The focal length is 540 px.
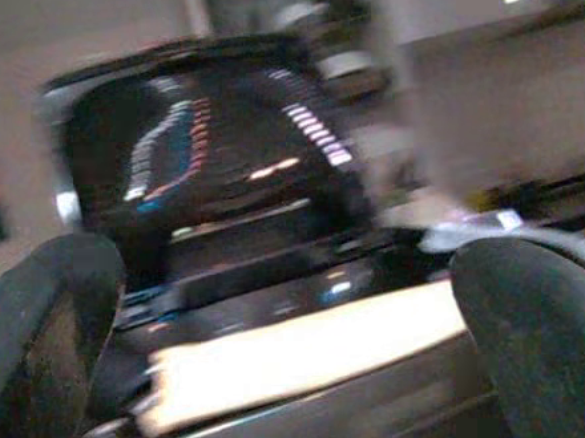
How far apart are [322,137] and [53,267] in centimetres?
86.7

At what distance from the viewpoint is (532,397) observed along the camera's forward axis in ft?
0.268

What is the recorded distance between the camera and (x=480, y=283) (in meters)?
0.096

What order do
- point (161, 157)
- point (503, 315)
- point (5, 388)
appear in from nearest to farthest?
point (5, 388) < point (503, 315) < point (161, 157)

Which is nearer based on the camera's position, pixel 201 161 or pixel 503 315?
pixel 503 315

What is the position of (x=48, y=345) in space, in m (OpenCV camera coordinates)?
(-0.031, 0.016, 0.067)

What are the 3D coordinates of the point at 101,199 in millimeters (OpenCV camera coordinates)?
(-302, -30, 830)

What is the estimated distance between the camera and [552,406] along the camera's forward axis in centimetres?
7.7

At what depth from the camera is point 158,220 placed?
2.747ft

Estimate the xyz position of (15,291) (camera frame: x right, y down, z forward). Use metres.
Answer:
(-0.037, 0.010, 0.069)

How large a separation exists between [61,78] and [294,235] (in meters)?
0.487

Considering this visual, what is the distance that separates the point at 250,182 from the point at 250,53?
262mm

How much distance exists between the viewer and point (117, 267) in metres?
0.094

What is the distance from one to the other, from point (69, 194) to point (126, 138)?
0.422 ft

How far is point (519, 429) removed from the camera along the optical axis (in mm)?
87

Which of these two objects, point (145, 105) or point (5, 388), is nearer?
point (5, 388)

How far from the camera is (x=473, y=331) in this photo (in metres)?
0.100

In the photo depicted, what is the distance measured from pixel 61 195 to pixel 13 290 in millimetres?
842

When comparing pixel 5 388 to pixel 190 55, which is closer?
pixel 5 388

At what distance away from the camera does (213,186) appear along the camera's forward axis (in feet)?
2.829

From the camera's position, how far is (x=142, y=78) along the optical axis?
91.7 cm

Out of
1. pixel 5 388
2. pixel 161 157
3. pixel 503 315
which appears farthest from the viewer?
pixel 161 157

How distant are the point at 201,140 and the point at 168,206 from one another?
4.98 inches
